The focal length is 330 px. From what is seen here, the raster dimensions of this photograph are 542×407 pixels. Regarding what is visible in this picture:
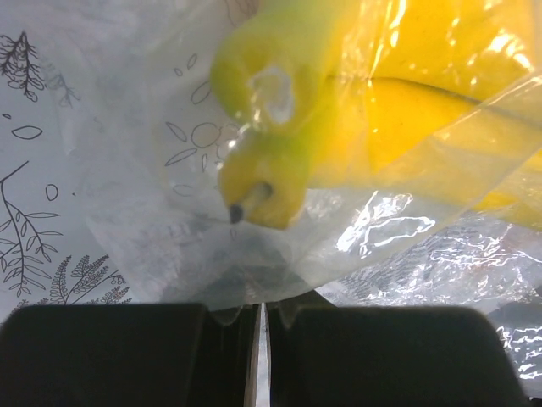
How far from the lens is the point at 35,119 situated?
9.0cm

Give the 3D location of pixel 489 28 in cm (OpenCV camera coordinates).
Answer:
(7.4, -5.9, 10.8)

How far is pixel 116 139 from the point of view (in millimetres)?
100

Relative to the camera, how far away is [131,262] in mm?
133

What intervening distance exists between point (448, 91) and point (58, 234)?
14.8cm

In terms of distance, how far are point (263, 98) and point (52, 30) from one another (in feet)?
0.18

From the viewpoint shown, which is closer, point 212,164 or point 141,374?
point 141,374

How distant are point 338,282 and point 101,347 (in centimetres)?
17.4

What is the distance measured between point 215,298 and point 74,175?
6.1 cm

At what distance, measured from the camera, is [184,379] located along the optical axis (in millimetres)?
29

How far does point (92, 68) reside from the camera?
0.283 feet

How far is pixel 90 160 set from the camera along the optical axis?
0.333 feet

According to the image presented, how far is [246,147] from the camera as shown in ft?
0.35

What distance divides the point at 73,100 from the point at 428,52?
0.360 ft

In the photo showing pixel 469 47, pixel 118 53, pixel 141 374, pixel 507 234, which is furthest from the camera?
pixel 507 234

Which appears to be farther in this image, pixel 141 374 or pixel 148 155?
pixel 148 155

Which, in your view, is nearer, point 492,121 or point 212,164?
point 212,164

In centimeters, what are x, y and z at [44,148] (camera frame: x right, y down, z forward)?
(-6.4, -1.7, 9.5)

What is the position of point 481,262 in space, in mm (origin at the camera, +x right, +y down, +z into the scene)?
(153, 39, 232)

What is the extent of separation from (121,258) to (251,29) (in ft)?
0.31

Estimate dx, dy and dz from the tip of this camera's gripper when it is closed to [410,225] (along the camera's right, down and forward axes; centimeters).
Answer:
(7.9, -0.8, 2.6)

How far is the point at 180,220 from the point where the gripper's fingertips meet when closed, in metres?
0.04

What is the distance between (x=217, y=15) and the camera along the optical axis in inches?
3.42

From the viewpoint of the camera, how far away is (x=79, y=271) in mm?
127

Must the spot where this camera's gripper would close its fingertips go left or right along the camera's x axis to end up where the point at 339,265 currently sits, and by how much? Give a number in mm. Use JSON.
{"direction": "right", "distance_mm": 42}

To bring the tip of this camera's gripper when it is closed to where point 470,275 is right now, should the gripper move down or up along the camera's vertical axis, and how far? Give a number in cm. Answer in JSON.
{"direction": "down", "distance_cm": 3.3}

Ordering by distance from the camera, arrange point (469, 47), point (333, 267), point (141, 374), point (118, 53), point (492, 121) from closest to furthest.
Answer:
point (141, 374)
point (118, 53)
point (469, 47)
point (492, 121)
point (333, 267)
